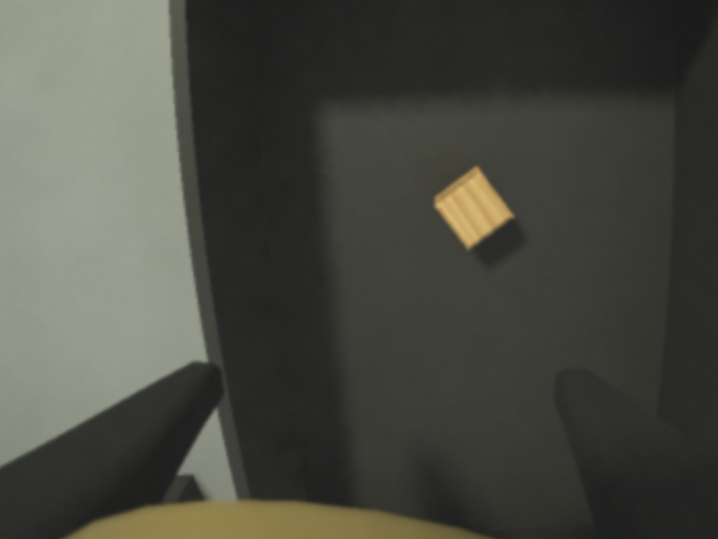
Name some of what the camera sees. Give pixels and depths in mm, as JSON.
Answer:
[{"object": "bin", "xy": [431, 91], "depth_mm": 218}, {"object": "block", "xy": [472, 208], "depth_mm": 210}]

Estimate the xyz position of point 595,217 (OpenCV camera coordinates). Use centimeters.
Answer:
(8.9, -1.9, 22.4)

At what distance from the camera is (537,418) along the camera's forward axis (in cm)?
25.1

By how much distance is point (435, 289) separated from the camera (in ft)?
0.79

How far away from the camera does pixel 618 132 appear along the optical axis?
214 millimetres

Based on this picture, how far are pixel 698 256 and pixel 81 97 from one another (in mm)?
247

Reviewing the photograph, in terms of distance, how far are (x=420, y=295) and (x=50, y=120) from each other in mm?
172

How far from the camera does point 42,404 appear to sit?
28.6 centimetres

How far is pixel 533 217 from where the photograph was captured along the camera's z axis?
22.7cm

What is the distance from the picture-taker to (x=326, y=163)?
231 millimetres

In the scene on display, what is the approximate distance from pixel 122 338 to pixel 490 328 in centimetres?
15.9

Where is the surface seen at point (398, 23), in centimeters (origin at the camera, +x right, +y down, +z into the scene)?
(1.3, -8.8, 21.3)

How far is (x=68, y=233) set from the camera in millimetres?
256

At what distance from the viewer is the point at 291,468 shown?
255 millimetres
